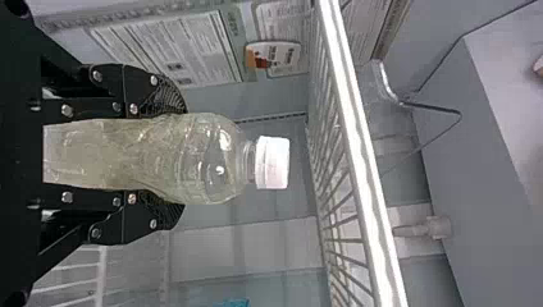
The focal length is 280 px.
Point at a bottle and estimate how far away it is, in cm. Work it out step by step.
Position in the image: (186, 156)
Edges: (166, 115), (166, 200)
Size in the image = 200 - 115 = 85 px
True size ≈ 4.7 cm
Distance from the camera = focal length * true size / size in the image = 280 * 4.7 / 85 = 15.5 cm
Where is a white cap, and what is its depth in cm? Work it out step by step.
Position in the image: (272, 155)
Edges: (272, 137), (272, 188)
Size in the image = 188 - 137 = 51 px
True size ≈ 2.9 cm
Distance from the camera = focal length * true size / size in the image = 280 * 2.9 / 51 = 15.9 cm
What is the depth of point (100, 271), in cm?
31.9
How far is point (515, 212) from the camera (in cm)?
30.3
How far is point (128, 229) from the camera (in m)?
0.14
